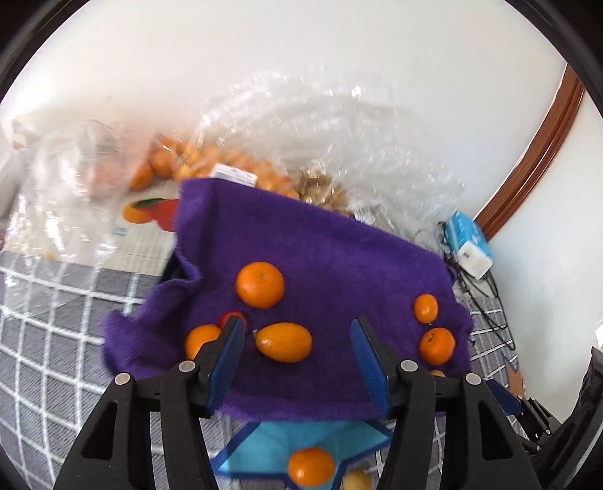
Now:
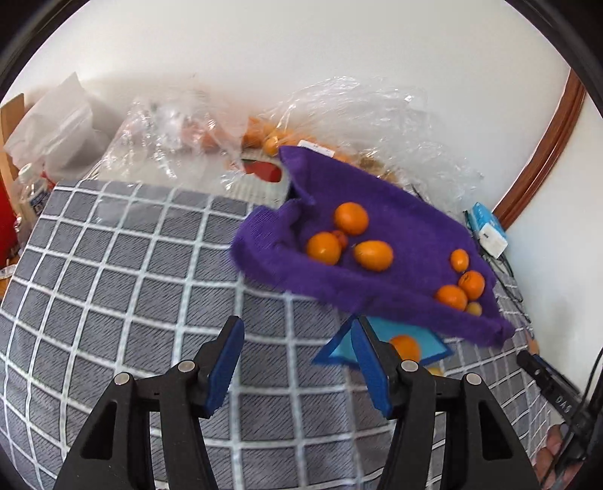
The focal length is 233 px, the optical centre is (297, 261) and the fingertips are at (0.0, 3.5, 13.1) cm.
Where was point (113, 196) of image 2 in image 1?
[18, 276]
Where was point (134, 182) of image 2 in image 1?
[31, 256]
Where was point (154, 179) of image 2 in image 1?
[48, 249]
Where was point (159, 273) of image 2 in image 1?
[57, 369]
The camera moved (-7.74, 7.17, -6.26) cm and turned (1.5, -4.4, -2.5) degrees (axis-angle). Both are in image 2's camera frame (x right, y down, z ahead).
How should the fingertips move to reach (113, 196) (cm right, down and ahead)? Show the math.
In image 1: (18, 276)
Lens distortion: too large to triangulate
Depth ≈ 17.6 cm
Right of the camera ≈ -19.0 cm
Down from the camera ≈ -6.6 cm
Offset = (right, down, depth) − fingertips = (-19.0, -6.6, 17.6) − (0.0, 3.5, 13.1) = (-19.0, -10.1, 4.5) cm
Is that point where the fingertips would close? no
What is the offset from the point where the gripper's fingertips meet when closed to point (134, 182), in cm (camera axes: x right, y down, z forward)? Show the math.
In image 1: (31, 256)
Lens distortion: too large to triangulate
Depth ≈ 19.3 cm
Right of the camera ≈ -17.5 cm
Down from the camera ≈ -8.4 cm
Offset = (right, down, depth) − fingertips = (-17.5, -8.4, 19.3) − (0.0, 3.5, 13.1) = (-17.5, -11.9, 6.2) cm
Is that point where the fingertips would close? no
